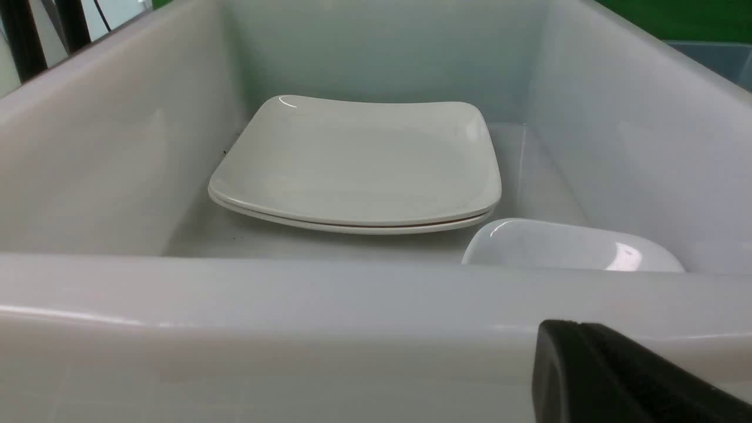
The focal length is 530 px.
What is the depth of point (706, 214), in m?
0.30
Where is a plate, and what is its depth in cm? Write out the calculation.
Pixel: (332, 162)
Edge pixels: (225, 156), (497, 167)
Apparent size = sqrt((497 - 225)**2 + (167 - 156)**2) = 272 px
Actual size ~ 23.3 cm
Distance = focal length * actual size / apparent size = 530 * 23.3 / 272 = 45.4 cm
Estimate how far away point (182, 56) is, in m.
0.44
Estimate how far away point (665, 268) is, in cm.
30.1
